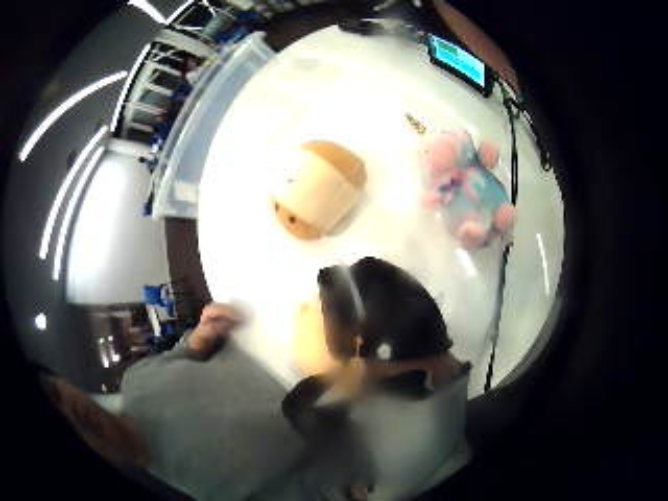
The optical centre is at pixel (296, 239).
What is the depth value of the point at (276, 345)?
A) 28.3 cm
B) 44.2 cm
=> A)
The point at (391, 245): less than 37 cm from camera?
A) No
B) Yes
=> B)
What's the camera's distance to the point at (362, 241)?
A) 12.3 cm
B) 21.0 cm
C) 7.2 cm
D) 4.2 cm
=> B)
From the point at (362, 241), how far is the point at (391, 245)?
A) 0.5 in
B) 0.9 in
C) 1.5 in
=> C)
